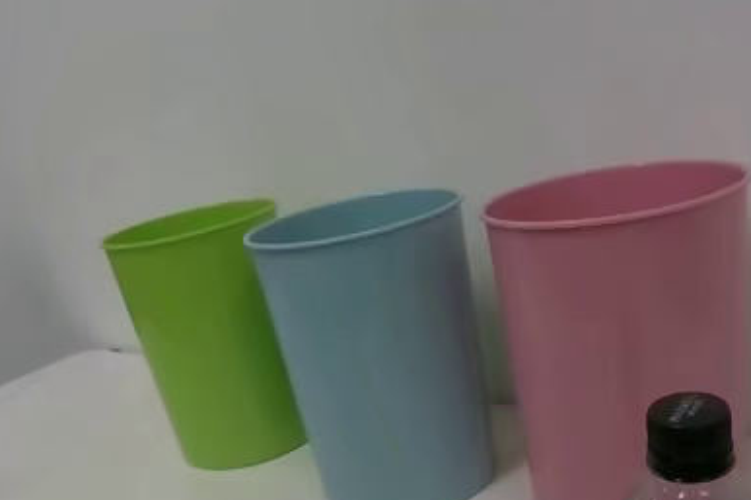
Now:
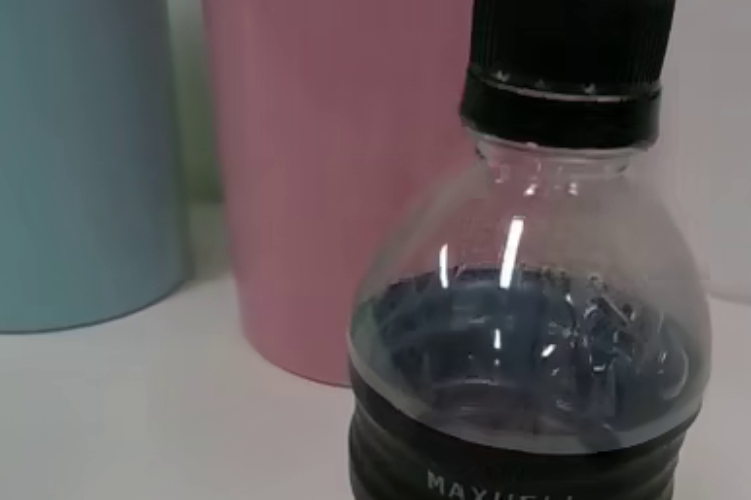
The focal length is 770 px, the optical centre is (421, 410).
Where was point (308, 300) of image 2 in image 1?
[580, 495]
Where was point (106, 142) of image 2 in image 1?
[443, 399]
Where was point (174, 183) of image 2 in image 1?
[482, 413]
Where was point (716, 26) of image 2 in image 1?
out of view
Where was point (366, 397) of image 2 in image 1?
out of view
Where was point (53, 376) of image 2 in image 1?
out of view
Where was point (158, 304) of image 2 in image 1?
[476, 494]
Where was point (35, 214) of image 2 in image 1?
[404, 448]
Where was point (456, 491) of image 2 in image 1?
out of view
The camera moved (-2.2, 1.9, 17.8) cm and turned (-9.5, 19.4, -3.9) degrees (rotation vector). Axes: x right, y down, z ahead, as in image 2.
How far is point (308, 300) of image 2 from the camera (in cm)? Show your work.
Match in image 1: (580, 495)
Lens distortion: small
Without the rotation = (580, 495) rotated by (9.5, -19.4, 3.9) degrees = (314, 367)
Parallax in y = 367 − 300 = 67 px
Pixels from centre = 367 − 410 = -43 px
Depth = (focal length × move down − pixels from centre × move ahead) / parallax = (770 × 1.9 − (-43) × 17.8) / 67 = (1463 − (-765.4)) / 67 = 2228.4 / 67 = 33.3 cm
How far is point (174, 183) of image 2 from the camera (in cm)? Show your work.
Match in image 1: (482, 413)
Lens distortion: small
Without the rotation = (482, 413) rotated by (9.5, -19.4, 3.9) degrees = (219, 276)
Parallax in y = 276 − 183 = 93 px
Pixels from centre = 276 − 410 = -134 px
Depth = (focal length × move down − pixels from centre × move ahead) / parallax = (770 × 1.9 − (-134) × 17.8) / 93 = (1463 − (-2385.2)) / 93 = 3848.2 / 93 = 41.4 cm
